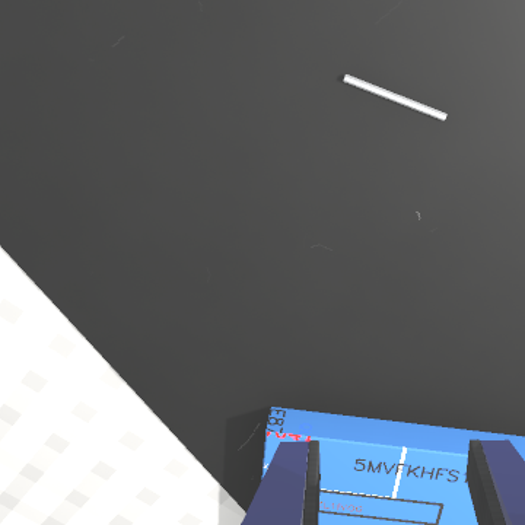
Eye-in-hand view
1. Horizontal alignment with pixel 213,35 requires moving which way, left or right?
For pixel 213,35, it's left.
2. Would the gripper still be short of the driver bit after advancing 0.06 m in the direction it points? Return a boolean.
true
3. Exercise: find the lateral displacement from the fingertips to the driver bit. Answer in m.
I'd say 0.010 m to the right.
4. Along the approach direction, how far must the gripper still advance to reach pixel 346,458, in m?
0.131 m ahead.
5. Could you tell me the side and height adjustment to line the gripper up with pixel 346,458, in m?
Translate 0.009 m to the left and 0.123 m down.
6. Per the end effector's camera, does it need to go up or down to point at the driver bit?
I'd say up.
7. How far ahead of the fingertips is pixel 213,35, measured along the gripper's pointing direction, in m?
0.149 m.
8. According to the camera on the gripper, do we move up or down to point at pixel 213,35?
Nudge it up.
